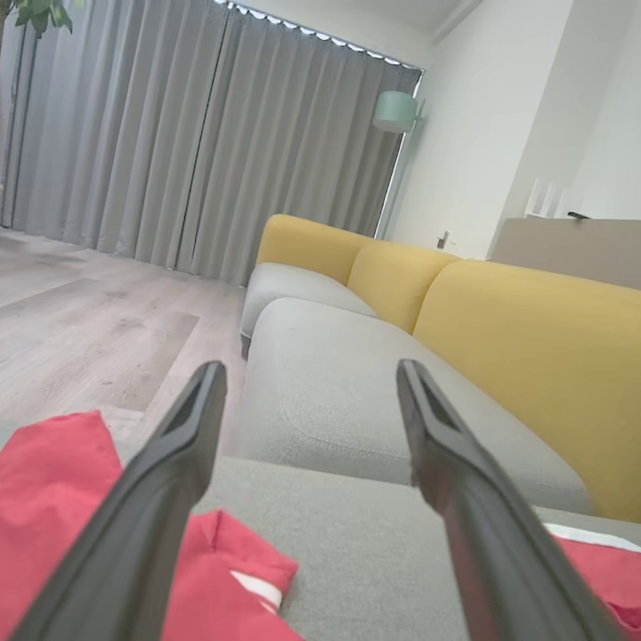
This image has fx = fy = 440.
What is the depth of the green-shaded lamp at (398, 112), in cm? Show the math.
True size ≈ 29.4 cm
Edges: (376, 108), (418, 116)
Size in the image = √((418 - 376)² + (116 - 108)²) = 43 px
Depth = focal length × true size / size in the image = 440 × 29.4 / 43 = 300.8 cm
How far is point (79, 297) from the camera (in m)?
2.088
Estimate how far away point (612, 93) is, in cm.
174.4
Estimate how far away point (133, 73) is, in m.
3.154
